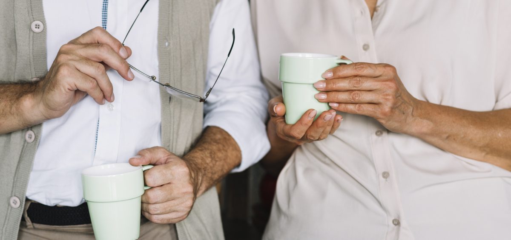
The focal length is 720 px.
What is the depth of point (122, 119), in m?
1.15
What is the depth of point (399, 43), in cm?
114.6
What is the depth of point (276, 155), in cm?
136.2
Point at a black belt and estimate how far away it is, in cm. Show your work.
Position in the image: (58, 214)
Endpoints: (22, 217), (90, 216)
Apparent size = sqrt((90 - 22)**2 + (217 - 216)**2) = 68 px
Real size ~ 10.6 cm
Distance = focal length * real size / apparent size = 720 * 10.6 / 68 = 112.2 cm
